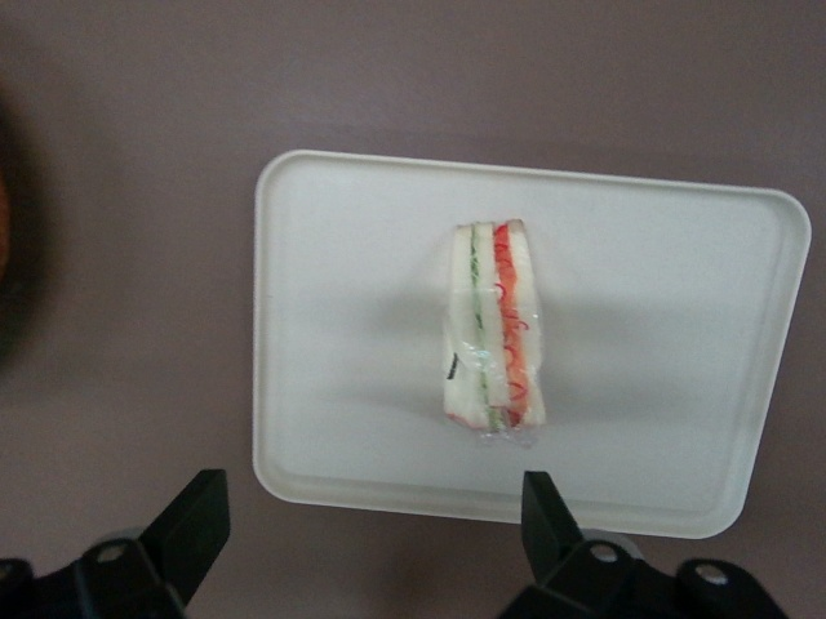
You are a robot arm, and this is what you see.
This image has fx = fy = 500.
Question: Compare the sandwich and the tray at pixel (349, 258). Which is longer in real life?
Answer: the tray

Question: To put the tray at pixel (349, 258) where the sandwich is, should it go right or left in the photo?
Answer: right

